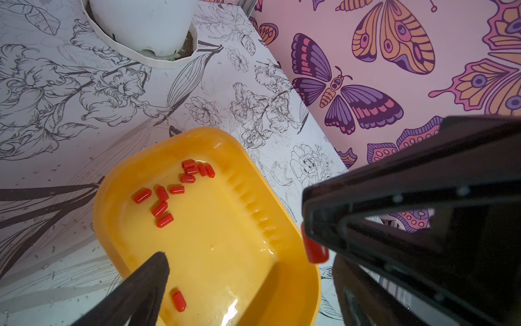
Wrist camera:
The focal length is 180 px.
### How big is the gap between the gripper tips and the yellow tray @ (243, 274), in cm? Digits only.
17.9

